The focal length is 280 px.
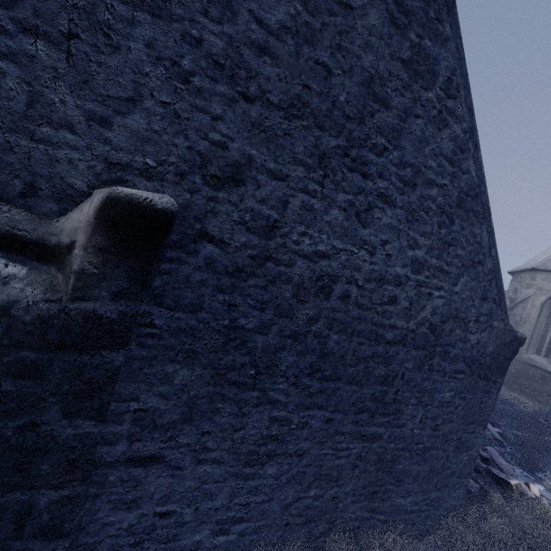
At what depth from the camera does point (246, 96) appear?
6.75ft

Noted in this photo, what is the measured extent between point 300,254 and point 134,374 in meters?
1.64

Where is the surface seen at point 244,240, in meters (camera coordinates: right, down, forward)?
(-0.26, -0.28, 2.25)

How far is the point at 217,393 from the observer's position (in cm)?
239

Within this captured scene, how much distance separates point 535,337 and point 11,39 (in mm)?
21667

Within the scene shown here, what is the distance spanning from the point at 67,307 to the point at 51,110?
117 cm

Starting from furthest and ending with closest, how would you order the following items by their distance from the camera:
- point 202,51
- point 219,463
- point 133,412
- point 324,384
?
point 324,384 > point 219,463 > point 133,412 > point 202,51

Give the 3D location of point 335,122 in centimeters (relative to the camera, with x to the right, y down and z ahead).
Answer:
(52, -132, 239)

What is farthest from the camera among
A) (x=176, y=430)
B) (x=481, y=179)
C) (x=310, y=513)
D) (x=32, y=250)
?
(x=481, y=179)

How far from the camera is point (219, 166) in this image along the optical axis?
6.77 ft

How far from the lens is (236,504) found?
267 cm

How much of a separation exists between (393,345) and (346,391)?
765 mm

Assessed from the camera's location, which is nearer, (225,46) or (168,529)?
(225,46)

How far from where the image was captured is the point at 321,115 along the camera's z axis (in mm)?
2326

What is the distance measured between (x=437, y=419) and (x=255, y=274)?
3434mm

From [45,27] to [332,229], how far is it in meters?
2.31

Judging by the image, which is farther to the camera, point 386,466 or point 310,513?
point 386,466

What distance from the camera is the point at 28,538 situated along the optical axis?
5.78ft

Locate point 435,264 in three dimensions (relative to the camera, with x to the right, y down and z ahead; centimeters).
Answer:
(186, -13, 321)

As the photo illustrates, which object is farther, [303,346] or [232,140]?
[303,346]

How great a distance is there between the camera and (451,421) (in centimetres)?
392

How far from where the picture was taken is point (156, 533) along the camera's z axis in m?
2.38

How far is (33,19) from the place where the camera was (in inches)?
60.5
